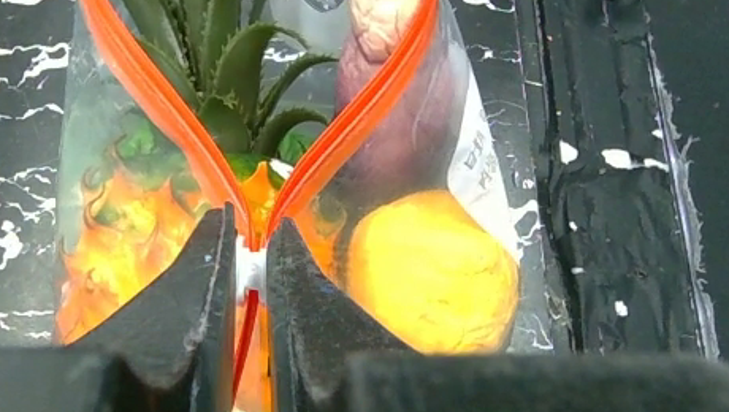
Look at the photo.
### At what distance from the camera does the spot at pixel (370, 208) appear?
about 21.3 centimeters

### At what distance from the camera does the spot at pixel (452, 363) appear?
about 3.6 centimeters

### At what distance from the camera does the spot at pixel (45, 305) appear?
about 38.3 centimeters

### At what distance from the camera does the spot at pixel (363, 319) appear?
about 9.3 centimeters

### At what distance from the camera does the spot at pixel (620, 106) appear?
about 44.5 centimeters

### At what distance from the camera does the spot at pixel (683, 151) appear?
about 43.2 centimeters

